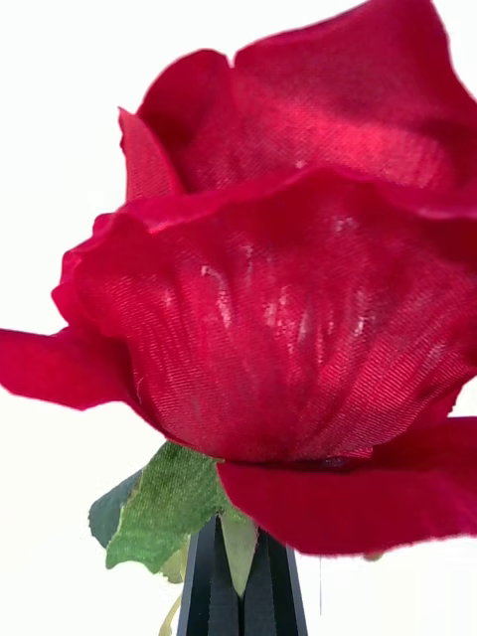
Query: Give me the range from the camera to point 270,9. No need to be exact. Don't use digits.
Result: two hundred thirty millimetres
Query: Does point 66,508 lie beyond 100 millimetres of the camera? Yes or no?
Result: yes
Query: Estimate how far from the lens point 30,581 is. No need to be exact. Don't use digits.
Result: two hundred eight millimetres
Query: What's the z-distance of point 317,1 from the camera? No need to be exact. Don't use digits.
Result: two hundred thirty-six millimetres
